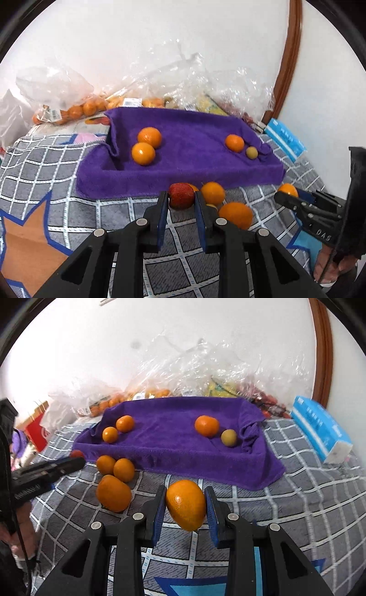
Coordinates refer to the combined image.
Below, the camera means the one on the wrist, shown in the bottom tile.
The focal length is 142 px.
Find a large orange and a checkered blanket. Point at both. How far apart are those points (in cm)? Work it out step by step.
Large orange: pixel (185, 504), depth ≈ 9.6 cm
Checkered blanket: pixel (297, 504), depth ≈ 11.5 cm
Offset in the image plane ≈ 12.8 cm
Depth offset = 11.5 − 9.6 = 1.9 cm
Straight-line distance = √(offset in the image plane² + depth offset²) = √(12.8² + 1.9²) = 12.9 cm
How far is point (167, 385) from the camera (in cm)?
39.2
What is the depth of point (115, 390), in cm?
43.4
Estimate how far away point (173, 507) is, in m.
0.10
